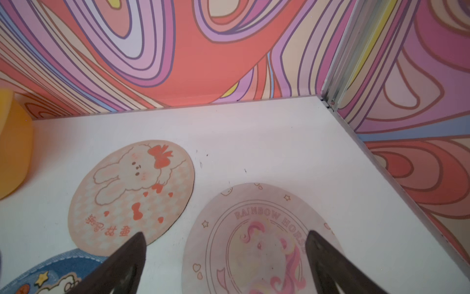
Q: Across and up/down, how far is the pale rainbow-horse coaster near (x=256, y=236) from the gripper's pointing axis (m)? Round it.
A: Move the gripper 0.03 metres to the right and 0.09 metres down.
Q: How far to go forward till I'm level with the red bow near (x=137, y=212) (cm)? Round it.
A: 10 centimetres along the approach axis.
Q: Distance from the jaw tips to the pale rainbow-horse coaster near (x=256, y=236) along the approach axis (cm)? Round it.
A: I'd say 7 centimetres.
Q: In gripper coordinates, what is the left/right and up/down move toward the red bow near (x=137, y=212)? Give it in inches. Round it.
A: The alignment correction needed for the red bow near (x=137, y=212) in gripper coordinates is 5 inches to the left and 3 inches down.
